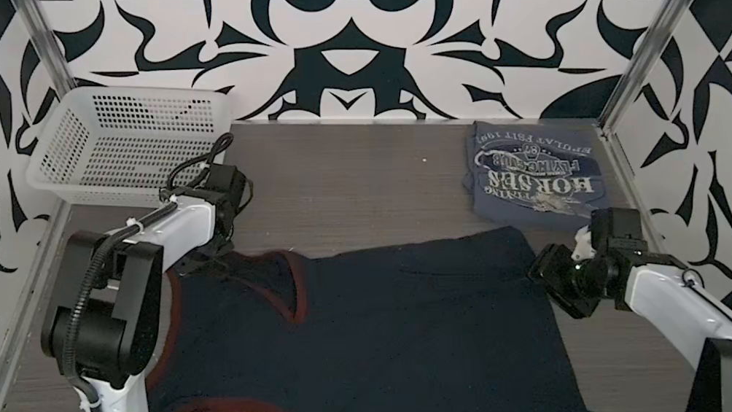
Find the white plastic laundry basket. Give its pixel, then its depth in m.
(125, 148), 1.181 m
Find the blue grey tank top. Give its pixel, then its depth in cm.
(526, 173), 111.5 cm
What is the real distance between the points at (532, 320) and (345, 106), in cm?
59.5
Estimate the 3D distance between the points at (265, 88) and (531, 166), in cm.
58.7
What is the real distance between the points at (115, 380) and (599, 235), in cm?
63.3
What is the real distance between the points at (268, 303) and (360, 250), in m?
0.19
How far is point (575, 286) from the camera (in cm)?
78.9
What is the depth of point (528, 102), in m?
1.25
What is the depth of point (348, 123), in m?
1.26
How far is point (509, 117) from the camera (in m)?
1.28
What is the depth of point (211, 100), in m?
1.15
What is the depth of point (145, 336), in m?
0.55
